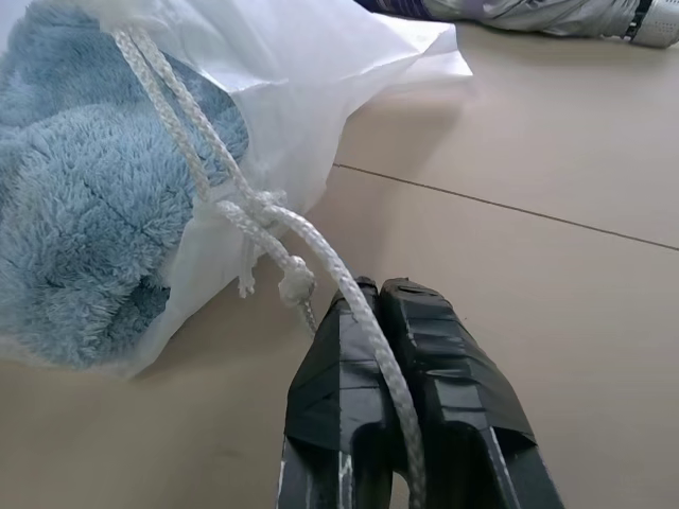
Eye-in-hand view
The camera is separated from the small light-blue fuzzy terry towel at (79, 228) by 94 mm.
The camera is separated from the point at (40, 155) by 94 mm.
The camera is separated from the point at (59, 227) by 93 mm.
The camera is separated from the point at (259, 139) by 111 mm.
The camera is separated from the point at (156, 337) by 112 mm.
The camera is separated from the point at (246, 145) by 107 mm.
